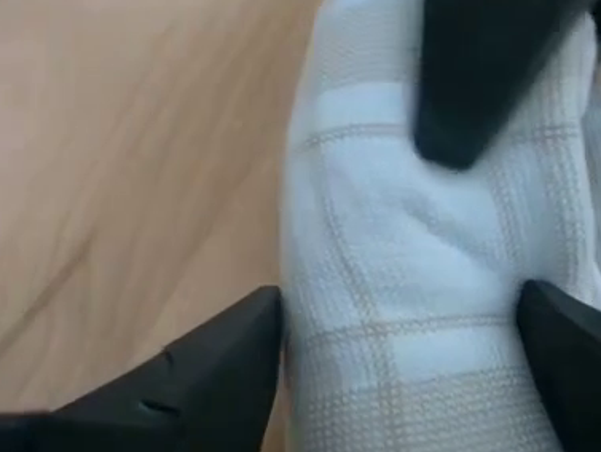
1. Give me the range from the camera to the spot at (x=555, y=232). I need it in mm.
94
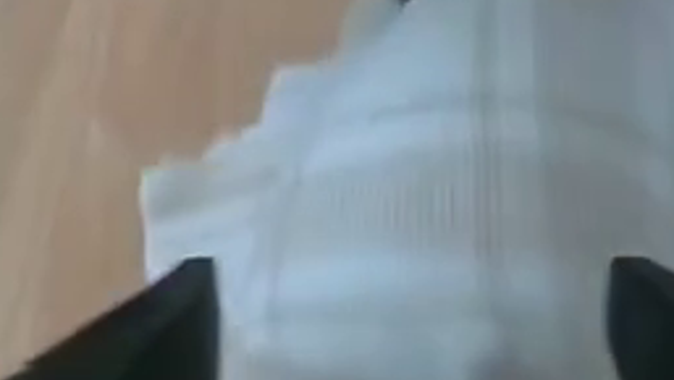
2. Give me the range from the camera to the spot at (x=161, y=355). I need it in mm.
81
